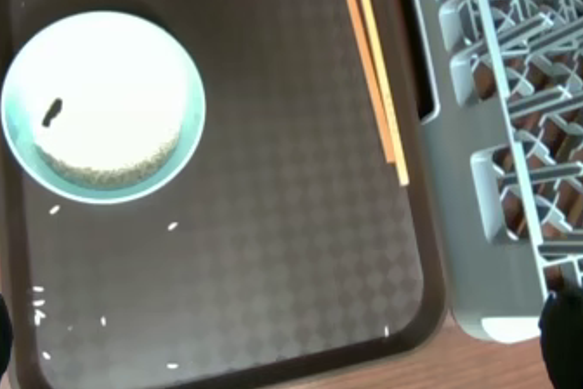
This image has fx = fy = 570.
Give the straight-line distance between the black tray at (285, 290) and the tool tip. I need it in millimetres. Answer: The gap is 315 millimetres.
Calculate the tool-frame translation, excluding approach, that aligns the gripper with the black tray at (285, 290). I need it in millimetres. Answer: Move 4 millimetres to the right and 212 millimetres down.
